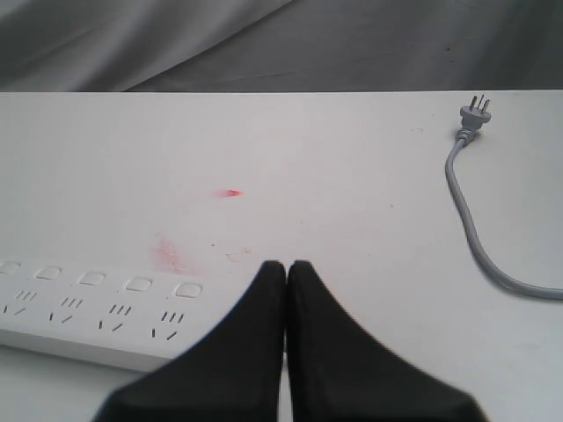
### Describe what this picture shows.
A dark gripper reaches over a white table with reddish marks on it, where a white power strip lies on the left and a grey cord with a plug lies on the right.

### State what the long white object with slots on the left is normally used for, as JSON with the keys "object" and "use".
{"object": "power strip", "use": "supplying electricity to several devices from one outlet"}

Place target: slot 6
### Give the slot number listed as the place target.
The place target is slot 6.

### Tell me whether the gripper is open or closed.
The gripper is closed.

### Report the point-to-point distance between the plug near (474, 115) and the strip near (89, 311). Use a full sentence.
distance from the plug near (474, 115) to the strip near (89, 311) is roughly 0.437 m

